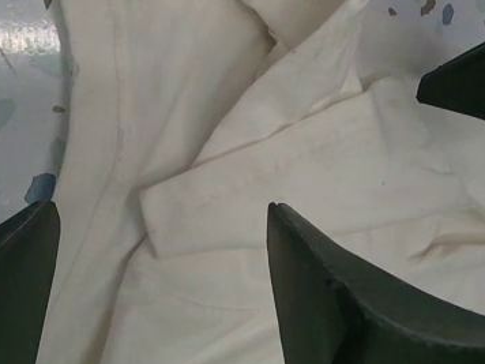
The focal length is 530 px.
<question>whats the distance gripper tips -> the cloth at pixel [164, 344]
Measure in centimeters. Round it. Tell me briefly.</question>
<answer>13 cm away.</answer>
